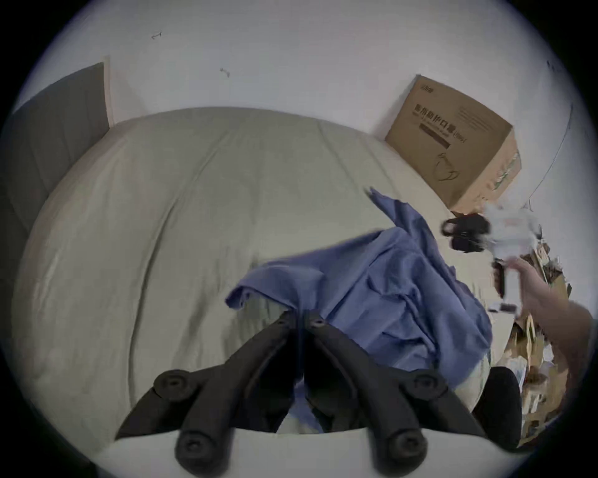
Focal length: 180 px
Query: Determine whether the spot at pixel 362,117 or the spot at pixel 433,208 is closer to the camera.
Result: the spot at pixel 433,208
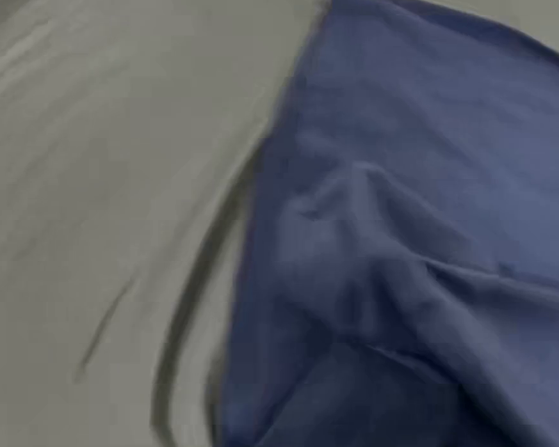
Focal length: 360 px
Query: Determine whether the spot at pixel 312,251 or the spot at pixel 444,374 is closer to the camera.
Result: the spot at pixel 444,374
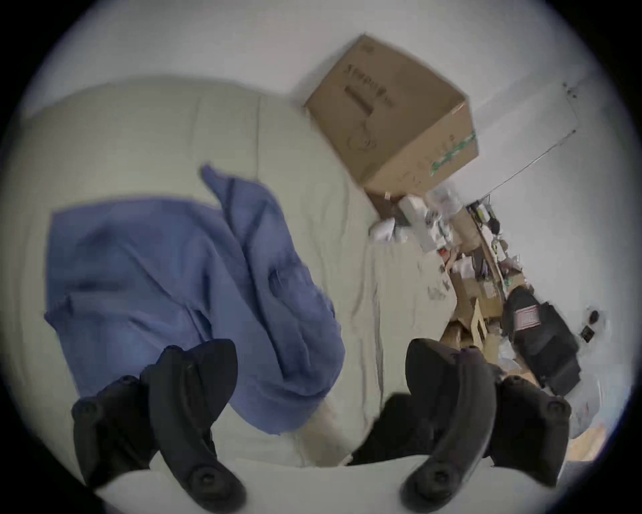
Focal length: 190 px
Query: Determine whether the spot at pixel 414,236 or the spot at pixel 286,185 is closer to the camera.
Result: the spot at pixel 286,185
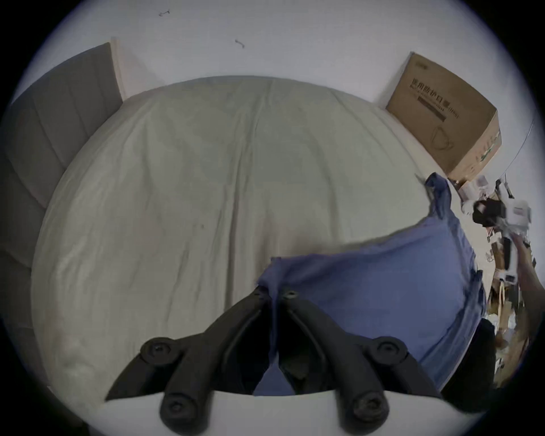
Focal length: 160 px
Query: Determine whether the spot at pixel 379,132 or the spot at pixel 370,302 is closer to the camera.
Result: the spot at pixel 370,302
